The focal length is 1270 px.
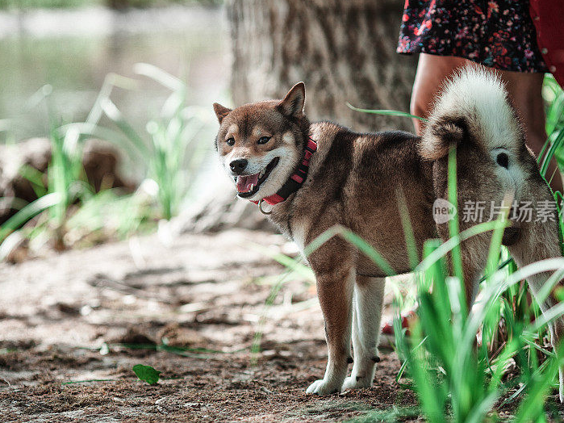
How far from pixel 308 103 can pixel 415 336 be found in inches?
232

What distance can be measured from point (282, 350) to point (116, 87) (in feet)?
57.3

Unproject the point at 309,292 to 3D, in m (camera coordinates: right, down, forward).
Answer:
(0.17, 0.49, 7.74)

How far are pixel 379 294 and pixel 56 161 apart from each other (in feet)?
16.2

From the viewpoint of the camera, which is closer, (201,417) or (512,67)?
(201,417)

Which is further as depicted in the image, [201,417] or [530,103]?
[530,103]

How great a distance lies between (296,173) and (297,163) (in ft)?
0.13

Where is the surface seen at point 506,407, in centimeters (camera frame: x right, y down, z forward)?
(69, 61, 393)

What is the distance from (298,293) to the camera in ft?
25.2

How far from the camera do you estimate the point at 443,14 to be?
17.2ft

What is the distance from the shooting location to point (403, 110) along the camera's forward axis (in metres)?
8.76

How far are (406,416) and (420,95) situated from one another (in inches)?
81.5

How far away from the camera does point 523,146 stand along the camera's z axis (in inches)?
162

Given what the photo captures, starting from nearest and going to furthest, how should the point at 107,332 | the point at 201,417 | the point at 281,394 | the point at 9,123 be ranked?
the point at 201,417
the point at 281,394
the point at 107,332
the point at 9,123

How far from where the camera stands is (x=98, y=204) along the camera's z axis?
34.8ft

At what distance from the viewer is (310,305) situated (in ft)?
22.6

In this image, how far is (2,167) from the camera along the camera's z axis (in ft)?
38.7

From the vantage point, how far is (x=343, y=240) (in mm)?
4679

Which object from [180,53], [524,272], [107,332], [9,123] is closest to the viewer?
[524,272]

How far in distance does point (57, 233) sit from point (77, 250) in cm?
21

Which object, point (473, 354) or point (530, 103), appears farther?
point (530, 103)

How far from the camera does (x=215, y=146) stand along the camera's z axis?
5435 millimetres

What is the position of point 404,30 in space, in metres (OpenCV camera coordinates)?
(0.53, -0.78, 5.47)
